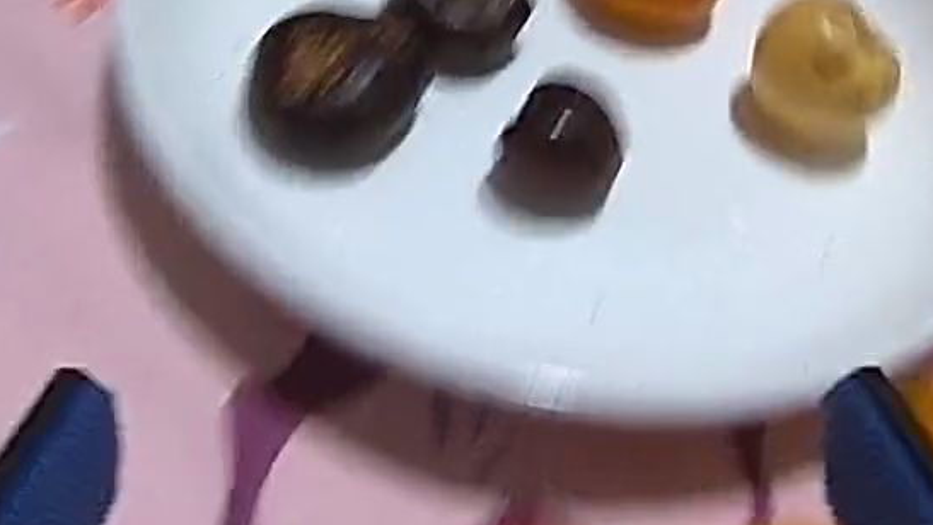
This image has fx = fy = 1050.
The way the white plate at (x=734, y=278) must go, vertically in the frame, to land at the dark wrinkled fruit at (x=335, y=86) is up.
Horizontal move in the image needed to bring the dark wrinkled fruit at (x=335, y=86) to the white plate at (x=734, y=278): right.
